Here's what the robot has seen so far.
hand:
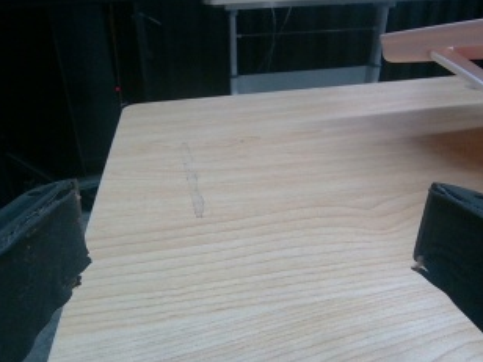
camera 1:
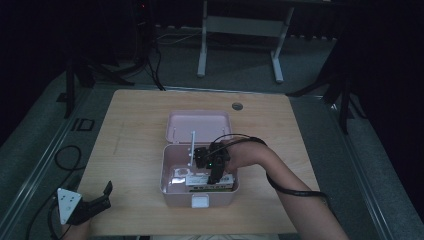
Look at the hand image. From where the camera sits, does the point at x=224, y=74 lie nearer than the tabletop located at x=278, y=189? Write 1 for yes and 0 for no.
0
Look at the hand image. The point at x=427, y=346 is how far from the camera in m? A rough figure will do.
0.15m.
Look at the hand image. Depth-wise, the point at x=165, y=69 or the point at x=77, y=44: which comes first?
The point at x=77, y=44.
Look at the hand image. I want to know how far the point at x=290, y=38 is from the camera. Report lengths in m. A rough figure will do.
1.30m.
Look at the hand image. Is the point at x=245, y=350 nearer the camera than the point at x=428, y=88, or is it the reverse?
The point at x=245, y=350.
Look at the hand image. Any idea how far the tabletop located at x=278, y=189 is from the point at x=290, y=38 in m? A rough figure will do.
1.17m.
